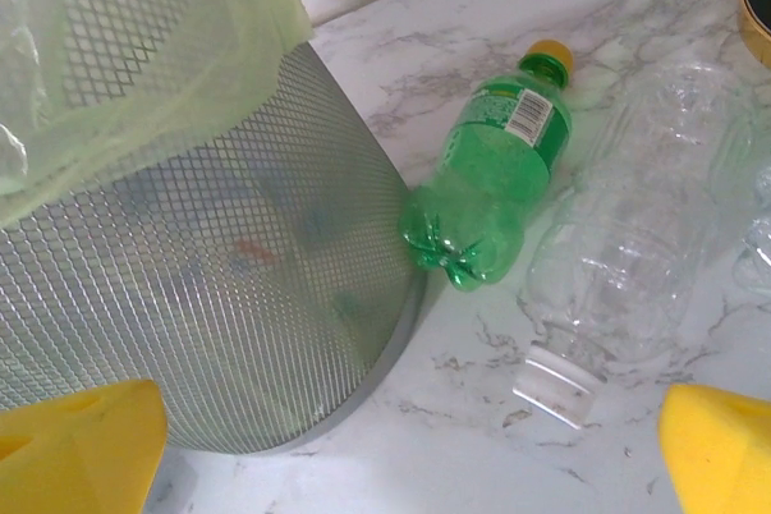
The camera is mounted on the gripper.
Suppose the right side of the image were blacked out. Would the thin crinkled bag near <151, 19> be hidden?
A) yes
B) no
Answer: B
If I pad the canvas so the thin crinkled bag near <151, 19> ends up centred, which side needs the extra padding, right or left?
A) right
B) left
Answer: B
